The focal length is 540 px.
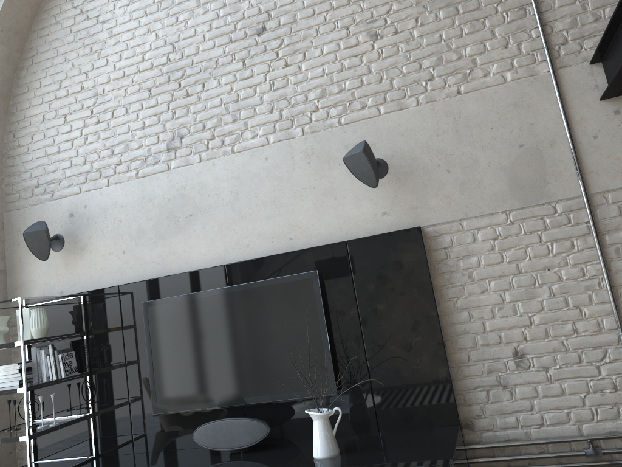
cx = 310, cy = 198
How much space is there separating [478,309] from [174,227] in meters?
2.20

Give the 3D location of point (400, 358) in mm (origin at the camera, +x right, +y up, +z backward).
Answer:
(542, -967, -3254)

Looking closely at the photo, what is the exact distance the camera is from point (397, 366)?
10.7 ft

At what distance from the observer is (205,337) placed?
3.61m

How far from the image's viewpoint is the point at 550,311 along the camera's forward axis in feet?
10.2

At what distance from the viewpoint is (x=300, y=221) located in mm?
3666

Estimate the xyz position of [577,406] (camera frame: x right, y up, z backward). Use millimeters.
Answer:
(1492, -1164, -3012)

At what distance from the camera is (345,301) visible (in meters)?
3.41

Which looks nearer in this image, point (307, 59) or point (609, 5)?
point (609, 5)

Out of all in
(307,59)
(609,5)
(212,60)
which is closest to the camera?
(609,5)

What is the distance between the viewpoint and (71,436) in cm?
391

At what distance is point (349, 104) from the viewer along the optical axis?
145 inches

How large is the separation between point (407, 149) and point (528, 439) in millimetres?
1851

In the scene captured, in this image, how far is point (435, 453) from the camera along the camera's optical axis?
8.69 ft

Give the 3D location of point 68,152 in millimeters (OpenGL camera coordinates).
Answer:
(-1970, 371, -4375)

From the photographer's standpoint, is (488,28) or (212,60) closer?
(488,28)

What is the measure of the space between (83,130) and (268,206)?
177 cm

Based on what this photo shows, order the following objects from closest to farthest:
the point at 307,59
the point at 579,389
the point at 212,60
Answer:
the point at 579,389, the point at 307,59, the point at 212,60

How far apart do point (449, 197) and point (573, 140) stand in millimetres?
781

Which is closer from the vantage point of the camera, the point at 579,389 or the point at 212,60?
the point at 579,389

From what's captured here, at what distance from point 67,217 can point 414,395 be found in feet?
9.74

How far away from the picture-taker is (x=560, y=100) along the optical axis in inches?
127

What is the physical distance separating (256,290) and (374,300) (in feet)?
2.55
